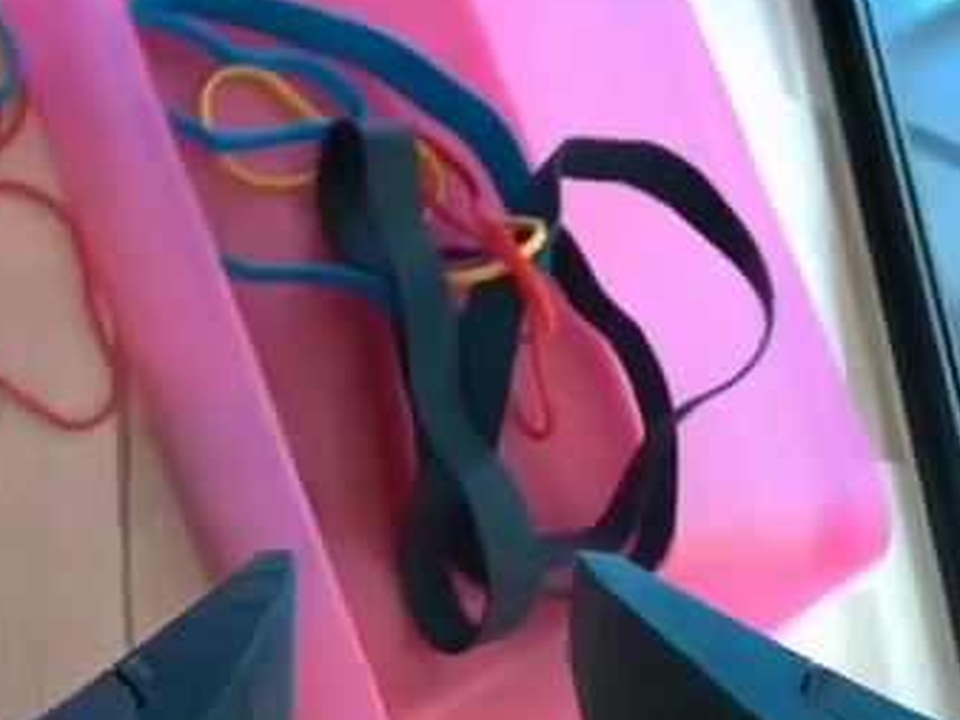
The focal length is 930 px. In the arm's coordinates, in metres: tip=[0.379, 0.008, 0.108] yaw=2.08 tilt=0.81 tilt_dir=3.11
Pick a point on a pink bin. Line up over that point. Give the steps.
Pink bin: pixel (548, 15)
Spot straight below the gripper: (156, 668)
Offset right in the image ≈ 0.108 m
Offset up in the image ≈ 0.210 m
Image right, in the arm's axes = (cos(yaw), sin(yaw)) = (cos(2.08), sin(2.08)) = (-0.487, 0.873)
Image up, in the arm's axes = (-sin(yaw), cos(yaw)) = (-0.873, -0.487)
Move = offset right × image right + offset up × image up = 0.108 × (-0.487, 0.873) + 0.210 × (-0.873, -0.487) = (-0.236, -0.008) m
Target = tip + move = (0.379, 0.008) + (-0.236, -0.008) = (0.143, 0.000) m
Distance to move = √((-0.236)² + (-0.008)²) = 0.236 m
Lined up to begin with (within 0.02 m)? 0.236 ≥ 0.02, so no
